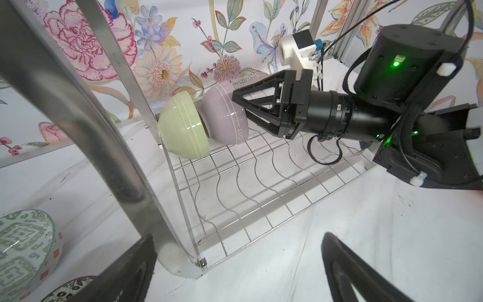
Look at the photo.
sideways alignment to the patterned bowl seen at (39,244) - 30.8 cm left
the green bowl seen at (180,126) L/R of the fingertips - Left
depth of the patterned bowl seen at (39,244) - 26.3 cm
in-hand camera vertical offset from the tool axis to the patterned bowl seen at (39,244) - 15.8 cm down
the green bowl seen at (180,126) distance along gripper axis - 18.0 cm
